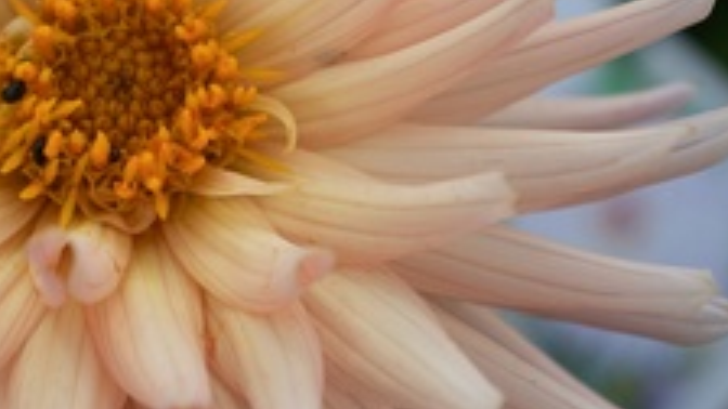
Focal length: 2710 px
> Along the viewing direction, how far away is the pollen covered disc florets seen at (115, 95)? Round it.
Approximately 27 cm.
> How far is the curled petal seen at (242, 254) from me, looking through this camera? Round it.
The curled petal seen at (242, 254) sits about 25 cm away.
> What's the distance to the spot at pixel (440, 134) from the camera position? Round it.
26 cm, roughly.
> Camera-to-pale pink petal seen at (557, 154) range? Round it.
I'd say 25 cm.
